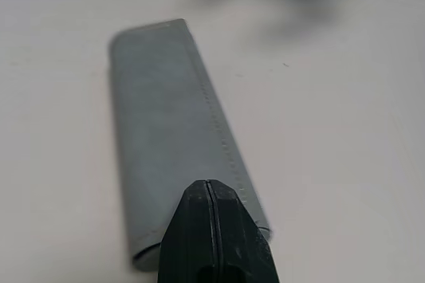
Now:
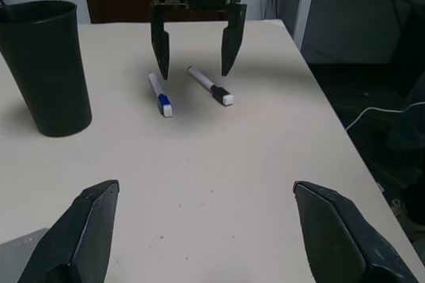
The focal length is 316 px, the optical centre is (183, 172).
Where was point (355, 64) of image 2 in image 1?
out of view
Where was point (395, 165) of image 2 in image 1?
out of view
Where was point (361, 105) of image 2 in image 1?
out of view
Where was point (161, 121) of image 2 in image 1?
out of view
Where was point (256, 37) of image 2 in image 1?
out of view
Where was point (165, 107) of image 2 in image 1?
out of view
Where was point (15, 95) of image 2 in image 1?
out of view
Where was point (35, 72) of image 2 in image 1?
out of view
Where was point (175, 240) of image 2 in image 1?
[300, 67]
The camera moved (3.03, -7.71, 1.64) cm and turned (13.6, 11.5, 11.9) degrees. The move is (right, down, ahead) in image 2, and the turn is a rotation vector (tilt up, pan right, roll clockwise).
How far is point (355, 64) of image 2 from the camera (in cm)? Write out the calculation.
In image 1: out of view, so can't triangulate
Estimated depth ≈ 215.5 cm
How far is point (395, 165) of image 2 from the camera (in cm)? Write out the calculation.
In image 1: out of view, so can't triangulate
Estimated depth ≈ 145.0 cm
